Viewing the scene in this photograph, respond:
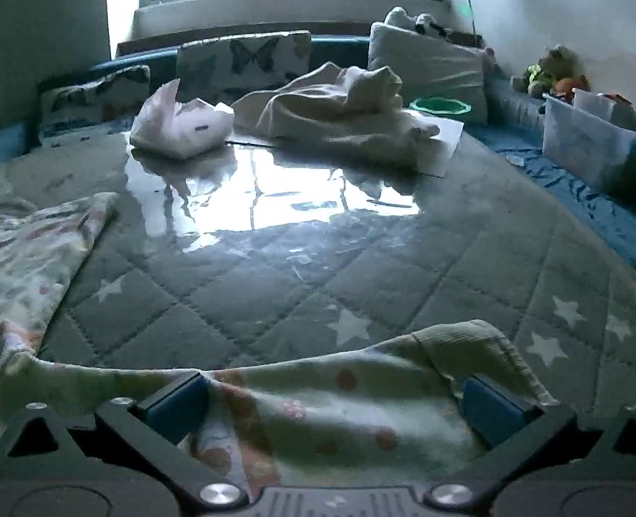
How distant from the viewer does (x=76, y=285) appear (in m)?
0.22

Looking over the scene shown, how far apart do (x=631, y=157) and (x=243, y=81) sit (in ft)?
5.11

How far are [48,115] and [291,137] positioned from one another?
1.75 meters

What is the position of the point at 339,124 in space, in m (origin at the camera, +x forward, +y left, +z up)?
(0.402, -0.021, 0.143)

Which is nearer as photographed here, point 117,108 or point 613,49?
point 613,49

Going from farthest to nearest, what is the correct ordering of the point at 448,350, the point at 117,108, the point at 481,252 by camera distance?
the point at 117,108 → the point at 481,252 → the point at 448,350

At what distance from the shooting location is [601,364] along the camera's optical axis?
0.16 m

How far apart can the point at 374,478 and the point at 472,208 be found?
0.23m

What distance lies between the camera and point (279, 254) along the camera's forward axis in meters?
0.24

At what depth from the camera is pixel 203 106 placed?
1.231 ft

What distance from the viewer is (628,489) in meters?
0.04

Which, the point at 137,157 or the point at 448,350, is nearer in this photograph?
the point at 448,350

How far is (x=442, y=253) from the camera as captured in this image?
24.4cm

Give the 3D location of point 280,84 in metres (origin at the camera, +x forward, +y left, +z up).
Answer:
(1.643, 0.173, 0.780)

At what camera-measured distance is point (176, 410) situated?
0.10 metres

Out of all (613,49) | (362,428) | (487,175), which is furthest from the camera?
(613,49)

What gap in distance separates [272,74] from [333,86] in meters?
1.33

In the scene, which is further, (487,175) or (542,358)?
(487,175)

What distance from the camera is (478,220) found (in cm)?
28.1

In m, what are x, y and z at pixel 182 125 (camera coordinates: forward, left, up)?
(0.373, 0.139, 0.137)

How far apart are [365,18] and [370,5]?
105mm

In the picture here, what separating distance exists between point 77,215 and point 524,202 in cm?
38.0

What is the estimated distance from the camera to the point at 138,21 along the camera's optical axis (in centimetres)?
198.8
